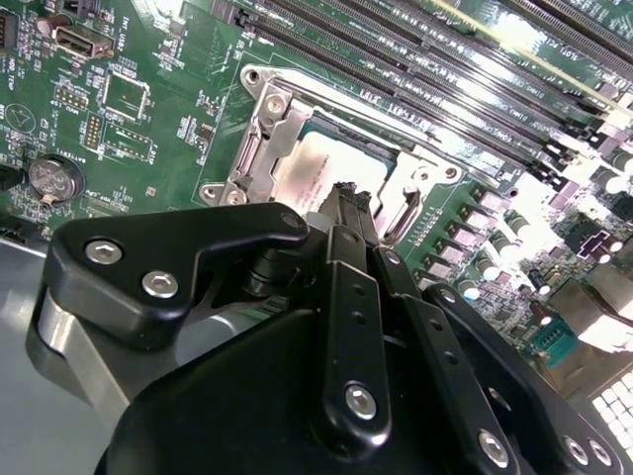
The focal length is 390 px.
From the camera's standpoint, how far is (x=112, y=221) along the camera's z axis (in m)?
0.082

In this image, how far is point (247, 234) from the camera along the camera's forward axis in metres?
0.100

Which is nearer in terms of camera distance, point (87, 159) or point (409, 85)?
point (409, 85)

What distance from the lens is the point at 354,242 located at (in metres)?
0.123

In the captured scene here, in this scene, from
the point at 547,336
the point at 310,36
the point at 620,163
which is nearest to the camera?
the point at 310,36

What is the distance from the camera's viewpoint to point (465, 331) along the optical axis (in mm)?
107

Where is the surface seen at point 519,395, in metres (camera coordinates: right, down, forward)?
(0.048, 0.038, 0.091)

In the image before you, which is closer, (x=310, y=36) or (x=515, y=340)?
(x=310, y=36)

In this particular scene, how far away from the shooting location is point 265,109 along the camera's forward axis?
0.156 metres

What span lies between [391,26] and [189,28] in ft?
0.248

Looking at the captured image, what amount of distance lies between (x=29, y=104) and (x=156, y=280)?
14.2 cm

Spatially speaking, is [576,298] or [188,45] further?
[576,298]

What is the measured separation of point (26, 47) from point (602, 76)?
0.741 feet

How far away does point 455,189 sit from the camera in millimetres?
178

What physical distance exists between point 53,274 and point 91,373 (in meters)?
0.019

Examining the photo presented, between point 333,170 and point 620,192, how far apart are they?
13.2 cm

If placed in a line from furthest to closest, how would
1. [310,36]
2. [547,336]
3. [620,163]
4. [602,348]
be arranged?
[547,336] > [602,348] > [620,163] > [310,36]

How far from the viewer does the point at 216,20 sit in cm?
14.5

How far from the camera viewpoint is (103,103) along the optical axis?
0.162 meters

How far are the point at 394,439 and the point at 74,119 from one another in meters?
0.174

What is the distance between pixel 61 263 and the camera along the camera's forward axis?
69 millimetres

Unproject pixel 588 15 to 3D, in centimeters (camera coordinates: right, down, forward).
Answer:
(9.9, -7.9, 14.0)

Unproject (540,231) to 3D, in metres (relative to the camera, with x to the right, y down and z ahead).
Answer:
(0.109, -0.002, 0.188)
